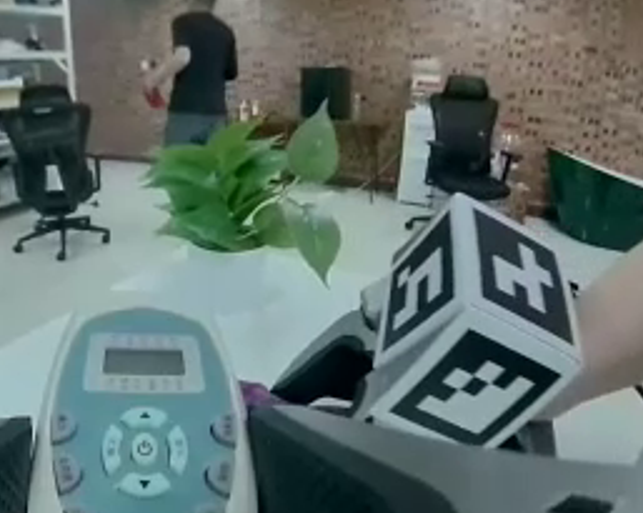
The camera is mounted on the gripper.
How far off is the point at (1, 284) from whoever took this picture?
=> 155.4 centimeters
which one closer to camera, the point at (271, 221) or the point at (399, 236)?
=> the point at (271, 221)
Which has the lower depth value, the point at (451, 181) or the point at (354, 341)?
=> the point at (354, 341)
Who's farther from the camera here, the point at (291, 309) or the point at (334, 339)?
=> the point at (291, 309)
